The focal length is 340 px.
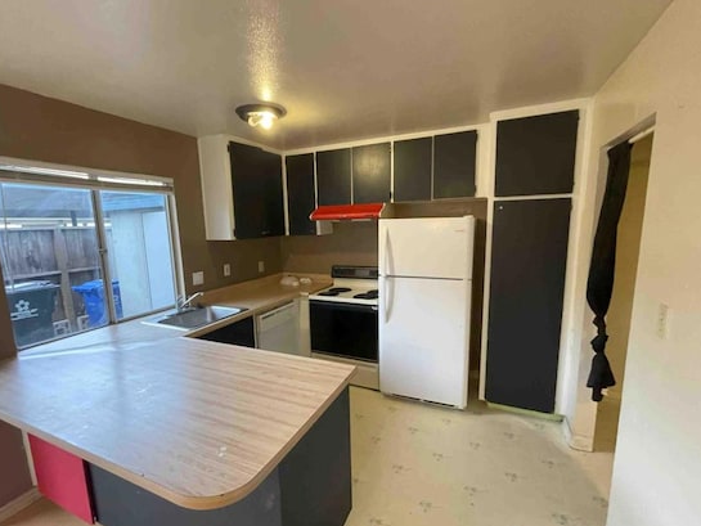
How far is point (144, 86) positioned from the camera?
183cm

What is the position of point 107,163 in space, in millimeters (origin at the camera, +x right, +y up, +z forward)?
(-1616, 651, 2207)

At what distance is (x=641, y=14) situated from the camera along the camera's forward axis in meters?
1.35

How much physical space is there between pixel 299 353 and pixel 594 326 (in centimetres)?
241

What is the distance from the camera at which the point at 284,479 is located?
3.72 feet

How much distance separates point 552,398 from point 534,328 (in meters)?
0.54

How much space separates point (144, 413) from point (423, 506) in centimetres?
153

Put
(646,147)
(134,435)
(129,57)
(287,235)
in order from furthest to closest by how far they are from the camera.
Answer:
1. (287,235)
2. (646,147)
3. (129,57)
4. (134,435)

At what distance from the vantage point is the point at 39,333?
193 centimetres

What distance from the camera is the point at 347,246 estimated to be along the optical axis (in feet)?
12.0

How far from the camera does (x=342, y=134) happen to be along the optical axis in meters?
2.95

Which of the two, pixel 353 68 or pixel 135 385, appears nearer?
pixel 135 385

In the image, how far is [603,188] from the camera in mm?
2143

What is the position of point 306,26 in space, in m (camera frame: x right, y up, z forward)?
(-0.17, 0.90, 1.33)

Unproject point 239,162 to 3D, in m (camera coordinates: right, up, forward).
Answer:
(-0.98, 0.87, 2.96)

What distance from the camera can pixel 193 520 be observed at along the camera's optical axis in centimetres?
129

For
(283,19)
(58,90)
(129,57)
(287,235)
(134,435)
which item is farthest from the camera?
(287,235)

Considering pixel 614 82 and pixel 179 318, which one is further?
pixel 179 318

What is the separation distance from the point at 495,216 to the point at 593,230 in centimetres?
59

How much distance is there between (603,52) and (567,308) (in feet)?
5.08

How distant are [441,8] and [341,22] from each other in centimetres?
36

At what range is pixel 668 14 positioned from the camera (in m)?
1.31
